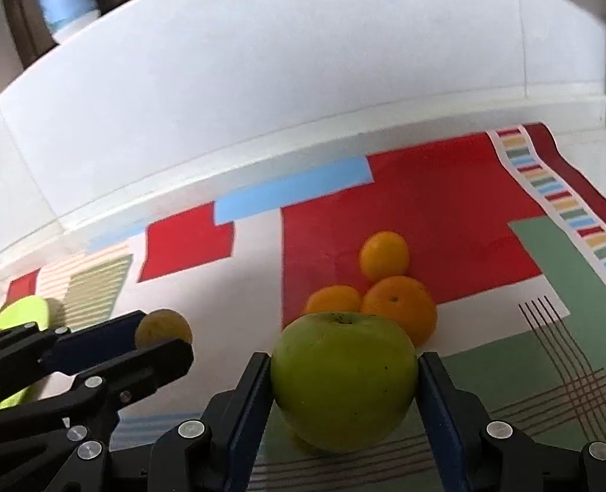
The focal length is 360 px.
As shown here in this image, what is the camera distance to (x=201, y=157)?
369 mm

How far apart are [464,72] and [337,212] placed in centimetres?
20.4

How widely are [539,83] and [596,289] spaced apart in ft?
0.887

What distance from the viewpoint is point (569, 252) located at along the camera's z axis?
0.668 feet

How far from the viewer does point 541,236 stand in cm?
22.4

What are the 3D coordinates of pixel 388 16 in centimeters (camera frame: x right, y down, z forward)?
(7.4, -21.9, 28.5)

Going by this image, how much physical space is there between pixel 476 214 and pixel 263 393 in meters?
0.228

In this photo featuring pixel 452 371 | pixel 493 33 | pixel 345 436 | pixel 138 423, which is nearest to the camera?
pixel 345 436

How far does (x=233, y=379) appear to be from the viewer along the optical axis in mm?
212

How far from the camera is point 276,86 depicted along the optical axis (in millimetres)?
328

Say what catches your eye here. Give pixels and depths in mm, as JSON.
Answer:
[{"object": "large green apple", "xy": [343, 381], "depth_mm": 95}]

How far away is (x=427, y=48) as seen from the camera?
30.4 centimetres

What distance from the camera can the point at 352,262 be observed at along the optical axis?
0.262 metres

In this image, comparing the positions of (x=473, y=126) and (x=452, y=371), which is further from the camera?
(x=473, y=126)

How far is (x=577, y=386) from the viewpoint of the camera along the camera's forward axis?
136 mm

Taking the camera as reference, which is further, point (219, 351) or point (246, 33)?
point (246, 33)

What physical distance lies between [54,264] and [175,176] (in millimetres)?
225

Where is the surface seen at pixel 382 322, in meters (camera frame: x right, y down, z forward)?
(0.025, 0.024, 0.110)
